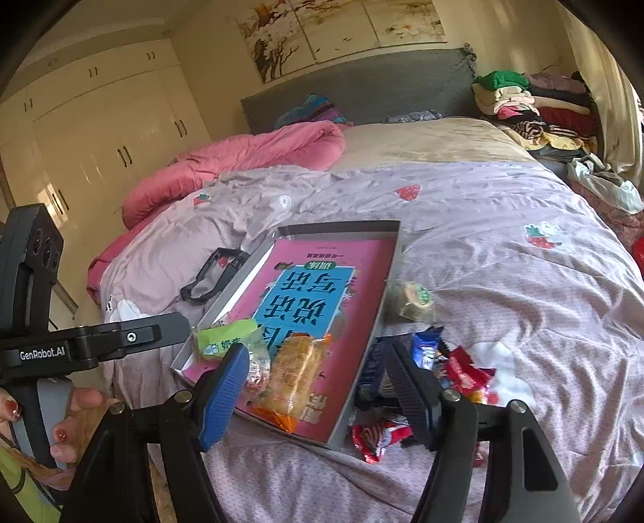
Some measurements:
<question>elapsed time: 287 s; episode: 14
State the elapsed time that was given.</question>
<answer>287 s</answer>
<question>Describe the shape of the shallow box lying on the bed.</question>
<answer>The box is rectangular.</answer>
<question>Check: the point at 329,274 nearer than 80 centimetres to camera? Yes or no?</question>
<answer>Yes</answer>
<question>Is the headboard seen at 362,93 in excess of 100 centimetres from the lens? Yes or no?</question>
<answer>Yes</answer>
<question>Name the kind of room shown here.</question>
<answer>A bedroom</answer>
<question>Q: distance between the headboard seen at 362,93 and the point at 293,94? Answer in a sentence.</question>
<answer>A string stretched from the headboard seen at 362,93 to the point at 293,94 would measure 62.7 centimetres.</answer>
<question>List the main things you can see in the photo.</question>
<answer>Bed, box, snack packets, pink quilt, folded clothes, cabinets, curtain, gripper</answer>
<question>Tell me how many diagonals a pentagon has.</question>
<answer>A pentagon has five diagonals.</answer>
